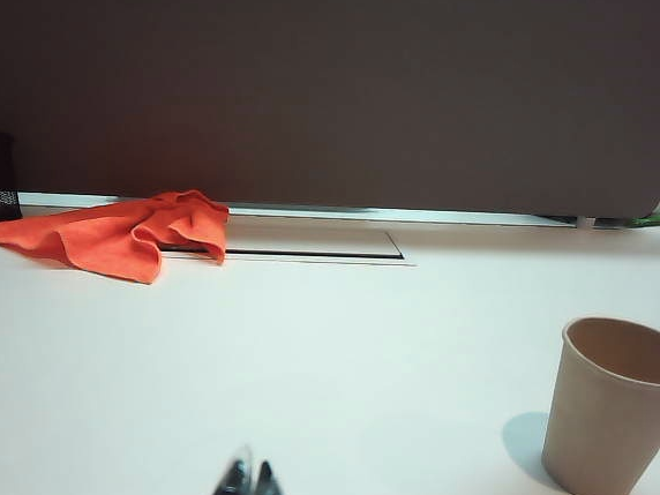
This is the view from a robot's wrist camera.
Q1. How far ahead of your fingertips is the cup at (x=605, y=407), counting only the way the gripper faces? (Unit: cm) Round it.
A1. 15

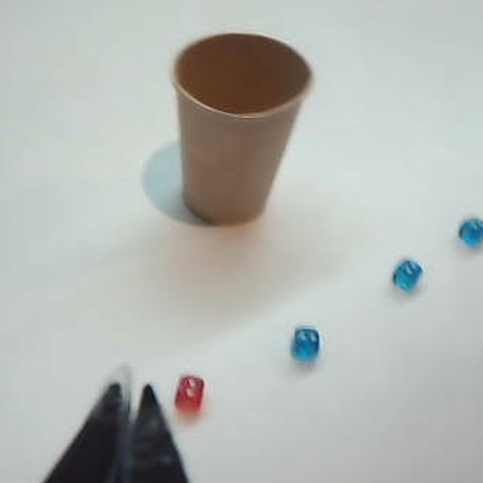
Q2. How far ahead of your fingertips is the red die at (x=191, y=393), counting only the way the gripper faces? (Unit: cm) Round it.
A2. 13

